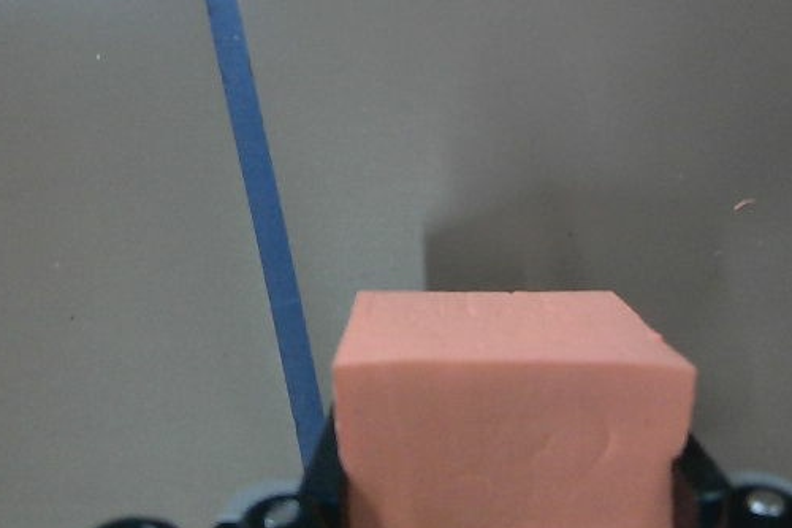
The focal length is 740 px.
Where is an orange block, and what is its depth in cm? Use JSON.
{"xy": [507, 417], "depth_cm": 12.5}
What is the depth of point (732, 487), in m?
0.114
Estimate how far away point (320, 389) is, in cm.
21.6
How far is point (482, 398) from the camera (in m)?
0.125
